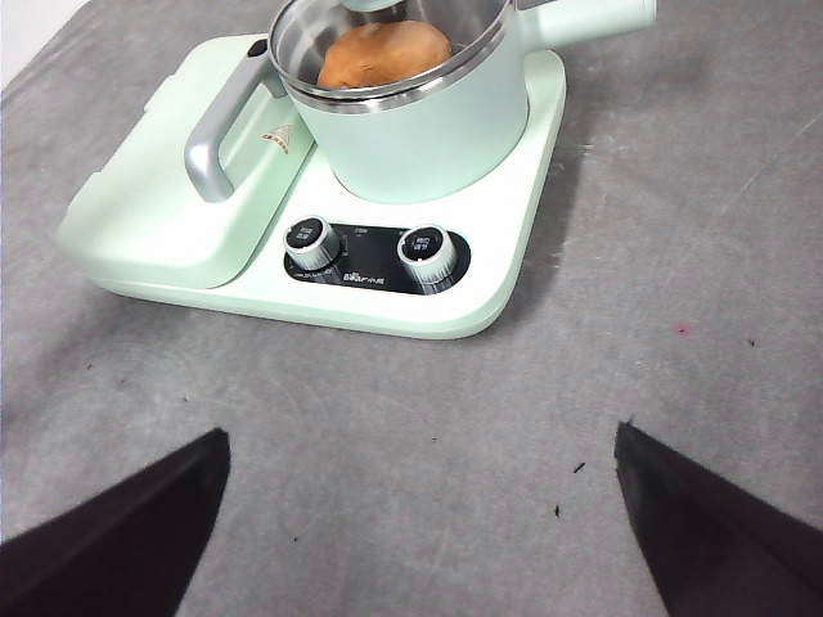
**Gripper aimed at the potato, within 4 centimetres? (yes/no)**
No.

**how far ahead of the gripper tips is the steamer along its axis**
25.5 centimetres.

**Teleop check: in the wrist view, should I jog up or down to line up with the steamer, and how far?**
Up: 4.9 centimetres.

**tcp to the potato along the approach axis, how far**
28.4 centimetres.

